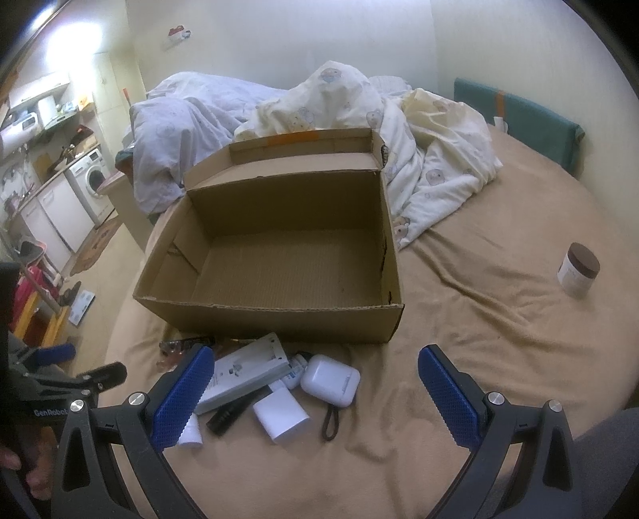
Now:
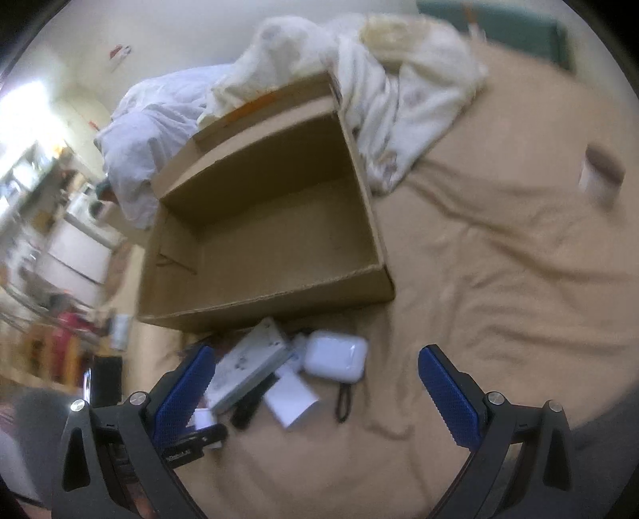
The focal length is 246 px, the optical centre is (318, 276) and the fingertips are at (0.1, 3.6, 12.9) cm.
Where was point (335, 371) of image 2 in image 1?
[331, 393]
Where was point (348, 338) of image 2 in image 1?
[345, 367]
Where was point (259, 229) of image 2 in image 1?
[272, 252]
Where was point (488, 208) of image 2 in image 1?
[478, 283]
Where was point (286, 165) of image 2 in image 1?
[318, 202]
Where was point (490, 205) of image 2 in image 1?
[480, 280]
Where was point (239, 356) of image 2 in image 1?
[235, 363]
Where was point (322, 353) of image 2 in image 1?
[322, 375]
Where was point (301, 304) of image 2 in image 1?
[308, 326]
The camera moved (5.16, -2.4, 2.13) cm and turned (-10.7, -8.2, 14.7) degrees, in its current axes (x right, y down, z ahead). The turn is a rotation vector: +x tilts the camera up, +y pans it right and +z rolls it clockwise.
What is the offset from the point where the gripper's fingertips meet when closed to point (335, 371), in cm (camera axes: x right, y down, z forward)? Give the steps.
Same point in image 1: (331, 393)
Lens distortion: small
With the camera's turn undone = (331, 393) rotated by (10.7, 8.2, -14.7) degrees = (387, 332)
Shift in x = 387 - 335 = 52 px
Pixels from centre = 387 - 318 = 69 px
Depth = (focal length * move right - pixels from centre * move ahead) / shift = (246 * 5.16 - 69 * 2.13) / 52 = (1269.36 - 146.97) / 52 = 1122.39 / 52 = 21.6 cm
Right of the camera ≈ 1.6 cm
Down from the camera ≈ 8.7 cm
Offset = (right, down, depth) - fingertips = (1.6, 8.7, 21.6) - (0.1, 3.6, 12.9) = (1.5, 5.1, 8.7) cm
Would closing now pinch that exact spot? no
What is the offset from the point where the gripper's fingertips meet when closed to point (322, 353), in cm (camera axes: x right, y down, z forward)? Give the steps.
Same point in image 1: (322, 375)
Lens distortion: small
With the camera's turn undone = (322, 375) rotated by (10.7, 8.2, -14.7) degrees = (375, 318)
Shift in x = 375 - 322 = 53 px
Pixels from centre = 375 - 318 = 57 px
Depth = (focal length * move right - pixels from centre * move ahead) / shift = (246 * 5.16 - 57 * 2.13) / 53 = (1269.36 - 121.41) / 53 = 1147.95 / 53 = 21.7 cm
Right of the camera ≈ 0.4 cm
Down from the camera ≈ 7.0 cm
Offset = (right, down, depth) - fingertips = (0.4, 7.0, 21.7) - (0.1, 3.6, 12.9) = (0.3, 3.4, 8.8) cm
Would closing now pinch that exact spot? no
